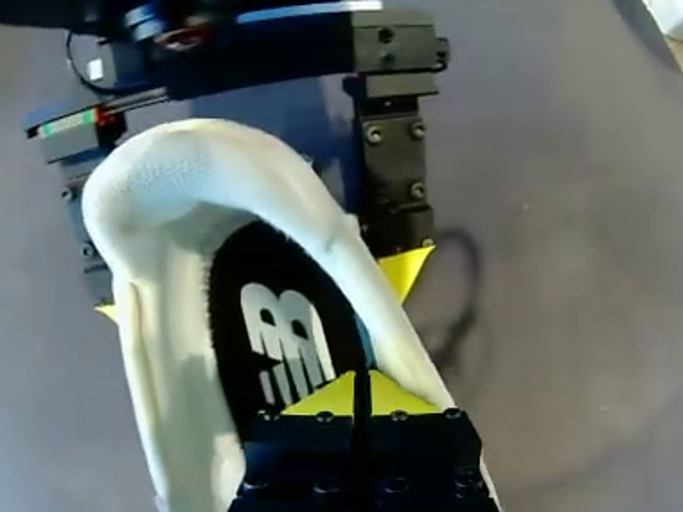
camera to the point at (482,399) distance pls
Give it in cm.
17.1
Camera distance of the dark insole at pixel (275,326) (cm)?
13.1
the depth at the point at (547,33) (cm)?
20.4
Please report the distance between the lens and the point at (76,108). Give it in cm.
8.7
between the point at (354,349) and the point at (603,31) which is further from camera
point at (603,31)
